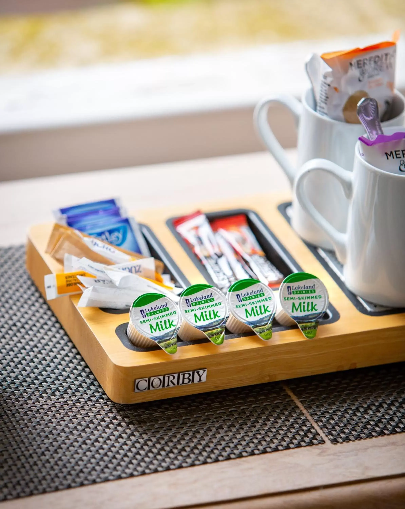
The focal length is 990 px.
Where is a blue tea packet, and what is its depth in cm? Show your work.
Location: (118, 233)
Endpoints: (75, 226), (147, 245)
Span in pixels = √((147 − 75)² + (245 − 226)²) = 74 px
Real span ≈ 5.9 cm
Distance = focal length × real span ÷ span in pixels = 990 × 5.9 ÷ 74 = 78.9 cm
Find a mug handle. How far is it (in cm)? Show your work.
Location: (311, 208)
Endpoints: (316, 159), (341, 262)
Span in pixels = √((341 − 316)² + (262 − 159)²) = 106 px
Real span ≈ 8.0 cm
Distance = focal length × real span ÷ span in pixels = 990 × 8.0 ÷ 106 = 74.7 cm
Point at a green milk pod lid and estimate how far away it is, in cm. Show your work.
Location: (304, 301)
Endpoints: (296, 272), (314, 337)
Span in pixels = √((314 − 296)² + (337 − 272)²) = 67 px
Real span ≈ 4.8 cm
Distance = focal length × real span ÷ span in pixels = 990 × 4.8 ÷ 67 = 70.9 cm
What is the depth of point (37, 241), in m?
0.799
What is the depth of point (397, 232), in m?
0.704
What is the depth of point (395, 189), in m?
0.690
